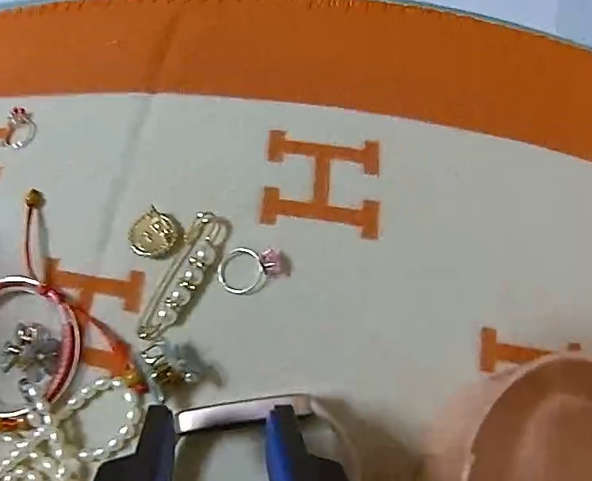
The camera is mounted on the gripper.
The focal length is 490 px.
distance from camera to point (106, 450)? Report lengths in centimetres.
Answer: 15 cm from the camera.
how far between point (180, 474) and point (269, 306)
Report lengths in centimetres.
Answer: Close to 7 cm.
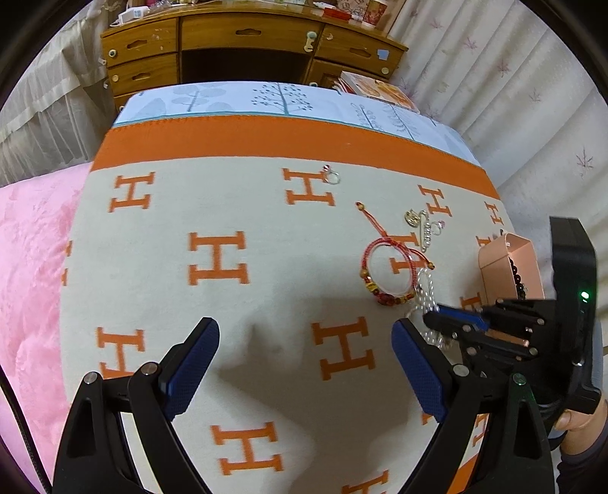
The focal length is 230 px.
distance from camera to point (457, 211)? Report lengths in centimetres.
Answer: 27 cm from the camera.
how far between point (337, 290) and point (222, 89)
Report lengths in centimetres.
Answer: Close to 32 cm.
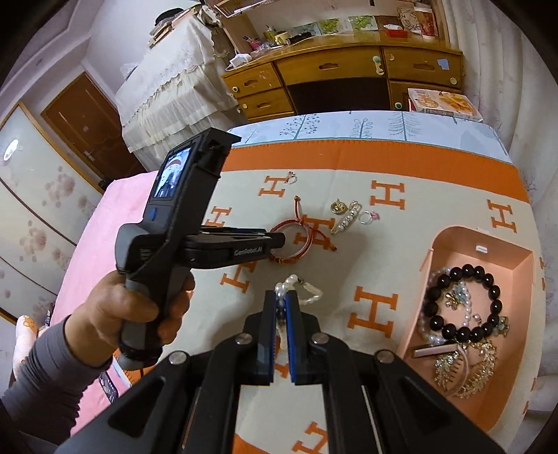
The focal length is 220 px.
distance from camera to point (149, 257)? Report lengths in centimetres.
Answer: 12 cm from the camera.
how far between point (179, 73) and point (337, 105)
Report lengths in centimetres.
Answer: Close to 99 cm.
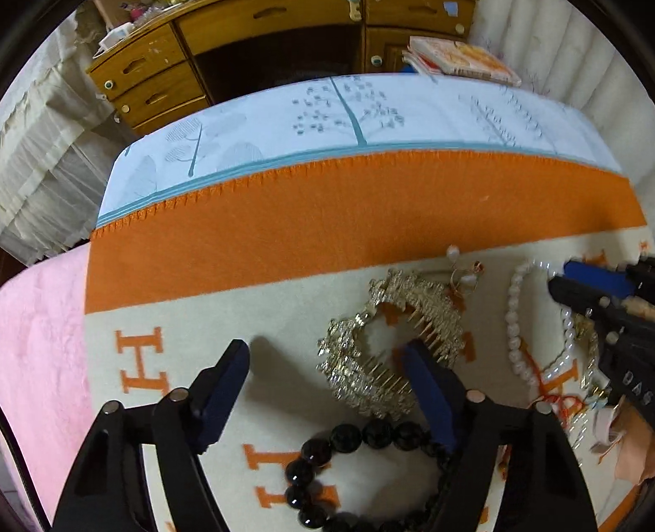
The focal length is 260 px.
distance from camera to point (433, 122)? Report lengths in centimetres.
Answer: 17 cm from the camera.
how far between point (352, 443) and point (112, 323)
Report lengths in centimetres.
Answer: Close to 17 cm.
